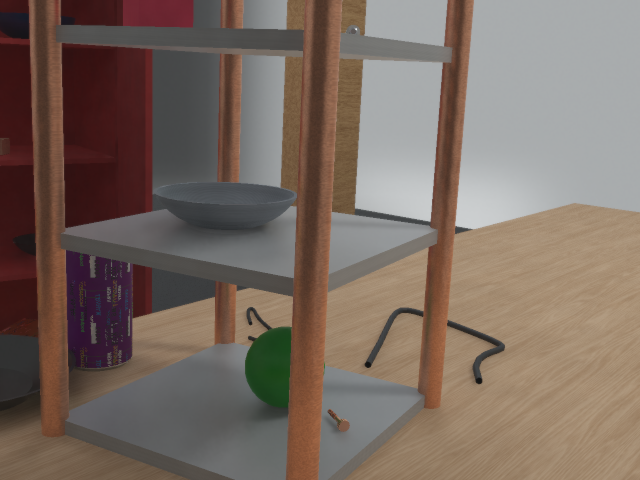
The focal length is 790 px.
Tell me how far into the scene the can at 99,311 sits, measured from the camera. From the lens, the can at 99,311 is about 73.6 centimetres away.
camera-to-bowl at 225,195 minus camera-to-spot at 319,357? Along the optical axis, the bowl at 225,195 is offset behind the spot at 319,357 by 20.8 centimetres.
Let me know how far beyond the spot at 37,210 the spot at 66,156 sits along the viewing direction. The depth gap between the spot at 37,210 and the farther spot at 66,156 is 132.7 centimetres.
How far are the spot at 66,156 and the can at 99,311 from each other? The 3D distance between the spot at 66,156 and the can at 99,311 comes to 127.0 centimetres.
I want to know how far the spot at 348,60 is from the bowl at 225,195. Straight-line distance, the spot at 348,60 to the bowl at 225,195: 314.1 centimetres.
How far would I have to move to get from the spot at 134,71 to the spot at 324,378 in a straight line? In the real scene, the spot at 134,71 and the spot at 324,378 are separated by 112.0 centimetres, point to point.
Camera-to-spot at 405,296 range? The estimated depth of the spot at 405,296 from the camera is 105.4 centimetres.
